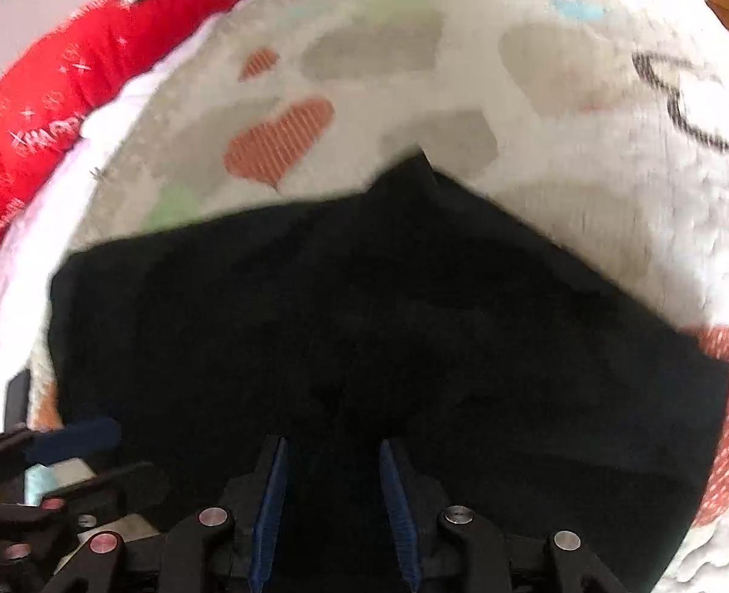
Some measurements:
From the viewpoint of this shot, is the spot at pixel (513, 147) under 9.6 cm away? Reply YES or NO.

NO

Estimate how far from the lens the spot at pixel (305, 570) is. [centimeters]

Approximately 13 cm.

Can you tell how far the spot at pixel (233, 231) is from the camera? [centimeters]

19 cm.

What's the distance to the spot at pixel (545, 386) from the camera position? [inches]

5 in, roughly.

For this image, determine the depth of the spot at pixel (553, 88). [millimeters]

191 mm or so.

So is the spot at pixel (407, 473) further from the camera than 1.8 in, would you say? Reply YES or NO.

YES

